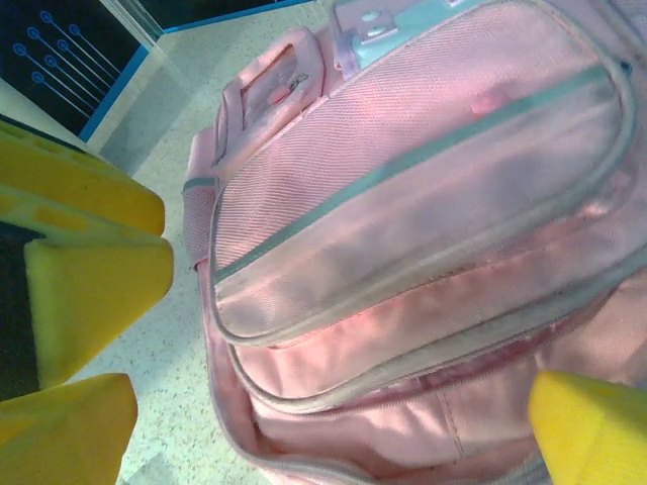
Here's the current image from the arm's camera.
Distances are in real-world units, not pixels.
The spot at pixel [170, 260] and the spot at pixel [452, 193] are 11.8 centimeters apart.
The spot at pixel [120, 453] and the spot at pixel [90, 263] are 4.3 centimeters apart.
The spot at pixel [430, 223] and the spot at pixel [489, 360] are 6.5 centimeters apart.
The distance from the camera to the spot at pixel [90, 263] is 8.2 centimeters.
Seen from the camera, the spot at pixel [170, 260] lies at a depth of 10.6 centimeters.
